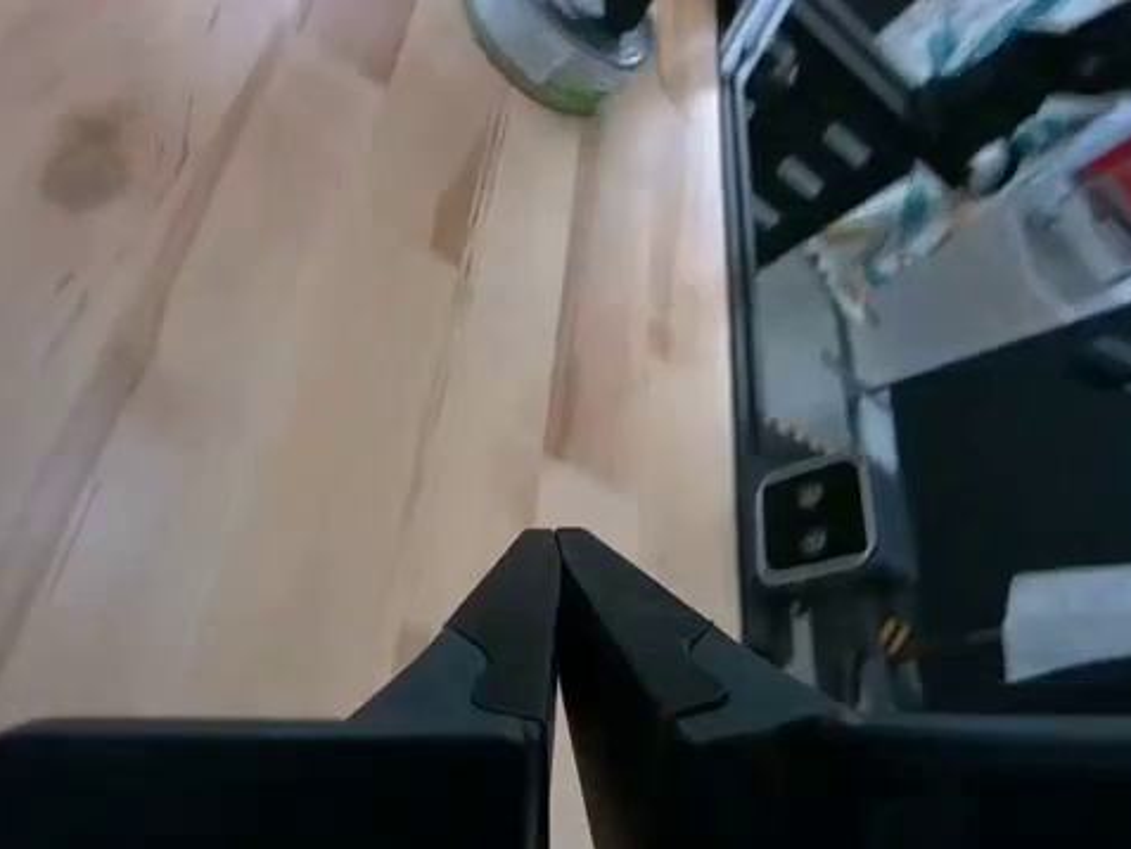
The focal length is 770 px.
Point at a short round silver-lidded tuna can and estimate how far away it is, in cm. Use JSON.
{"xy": [551, 48], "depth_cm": 32.8}
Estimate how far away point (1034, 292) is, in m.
3.56
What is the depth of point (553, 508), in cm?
25.1
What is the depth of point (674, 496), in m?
0.29
